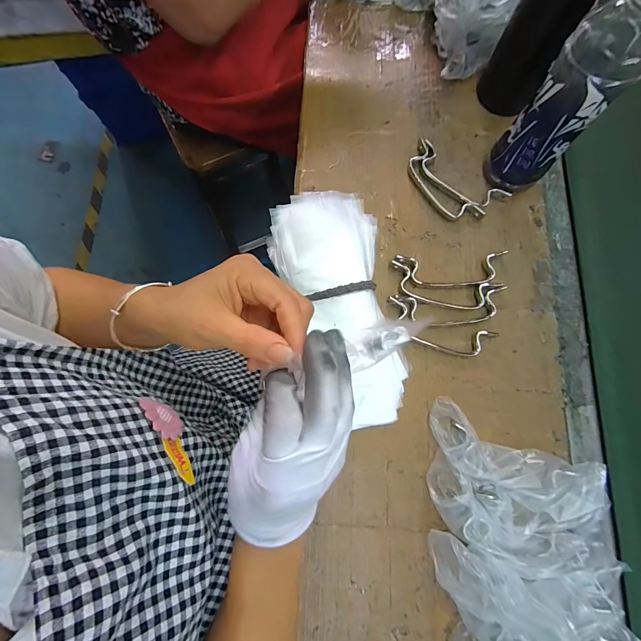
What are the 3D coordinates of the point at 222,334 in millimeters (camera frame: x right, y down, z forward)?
(-62, 9, 208)

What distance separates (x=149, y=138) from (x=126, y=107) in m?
0.116

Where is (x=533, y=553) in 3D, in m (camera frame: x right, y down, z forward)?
(0.202, 0.220, 0.313)

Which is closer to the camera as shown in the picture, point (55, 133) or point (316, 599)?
point (316, 599)

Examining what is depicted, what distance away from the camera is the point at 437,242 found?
0.415 metres

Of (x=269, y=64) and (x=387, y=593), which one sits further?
(x=269, y=64)

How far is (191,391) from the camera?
345 mm

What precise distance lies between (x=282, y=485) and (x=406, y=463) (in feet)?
0.694

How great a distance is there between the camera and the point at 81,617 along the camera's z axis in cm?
15.5

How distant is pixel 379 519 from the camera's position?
34.1 centimetres

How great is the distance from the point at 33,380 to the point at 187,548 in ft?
0.471

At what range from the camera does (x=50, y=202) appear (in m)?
1.258

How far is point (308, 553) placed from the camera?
1.103ft

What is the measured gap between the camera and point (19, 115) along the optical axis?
1.329 m

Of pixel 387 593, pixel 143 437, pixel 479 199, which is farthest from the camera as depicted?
pixel 479 199

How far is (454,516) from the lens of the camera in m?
0.319

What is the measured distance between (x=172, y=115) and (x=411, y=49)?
0.402 meters

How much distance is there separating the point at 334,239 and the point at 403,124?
20.7cm

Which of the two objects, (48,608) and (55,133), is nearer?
(48,608)

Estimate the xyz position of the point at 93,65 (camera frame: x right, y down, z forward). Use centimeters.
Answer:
(-72.4, -81.2, 105.2)

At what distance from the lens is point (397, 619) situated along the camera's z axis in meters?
0.321

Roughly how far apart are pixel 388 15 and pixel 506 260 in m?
0.407

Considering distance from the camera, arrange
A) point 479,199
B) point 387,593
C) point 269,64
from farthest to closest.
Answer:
point 269,64
point 479,199
point 387,593
